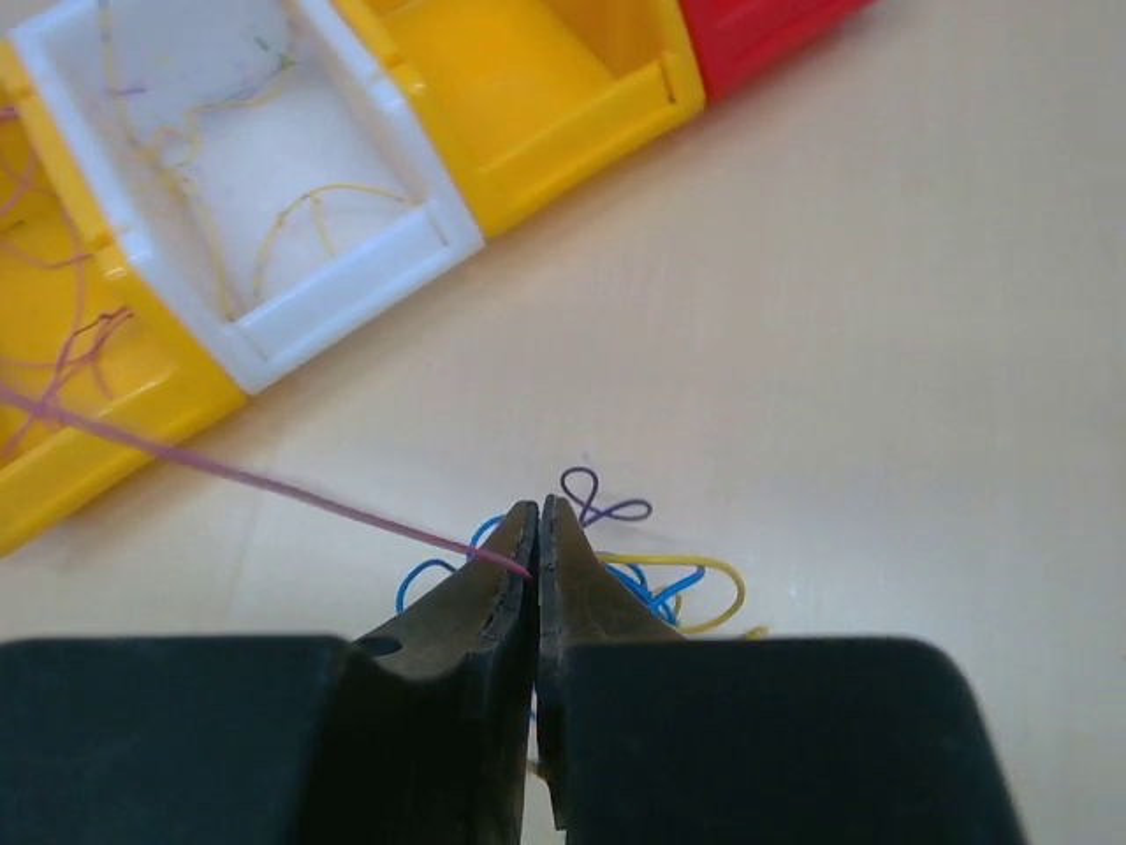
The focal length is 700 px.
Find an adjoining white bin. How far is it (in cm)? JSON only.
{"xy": [271, 185], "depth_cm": 34.9}
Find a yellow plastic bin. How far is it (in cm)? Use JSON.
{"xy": [533, 92], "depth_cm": 35.4}
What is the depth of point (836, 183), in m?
0.33
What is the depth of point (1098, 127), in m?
0.33
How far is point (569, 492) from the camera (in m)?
0.29
